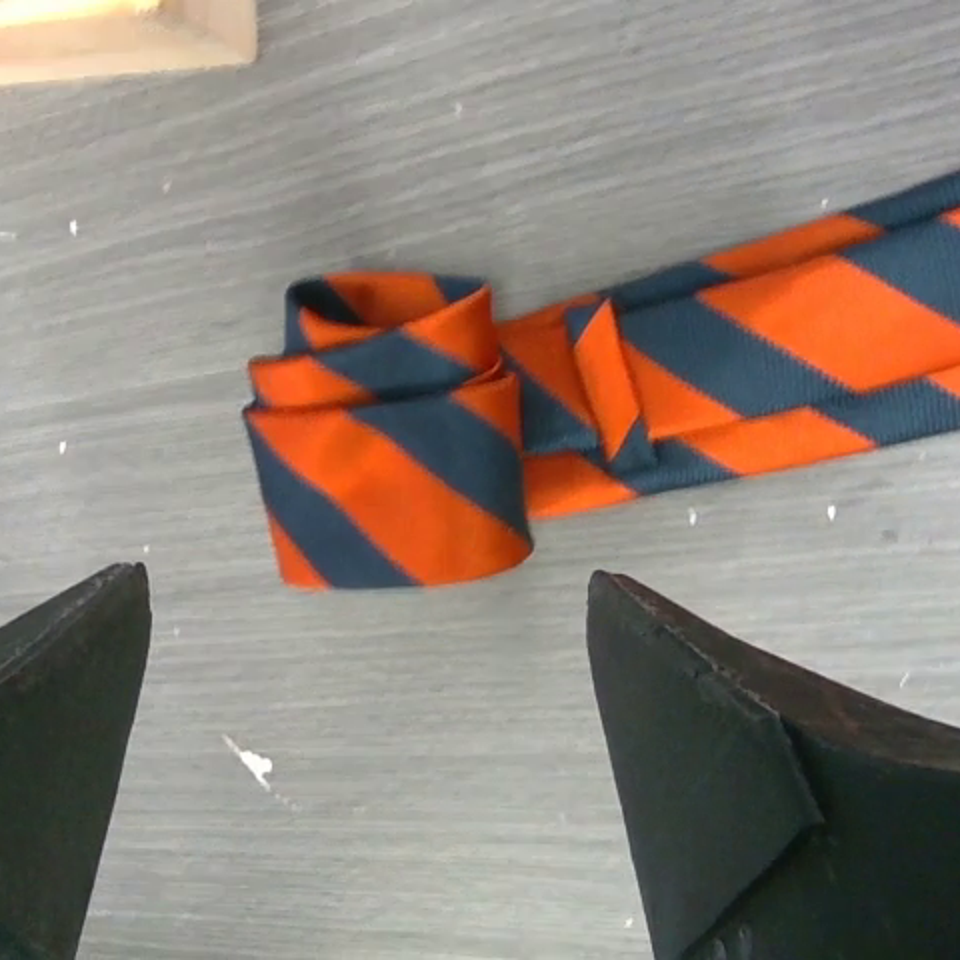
| depth to the small roll | 21.1 cm |
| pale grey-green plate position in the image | Can't see any pale grey-green plate |
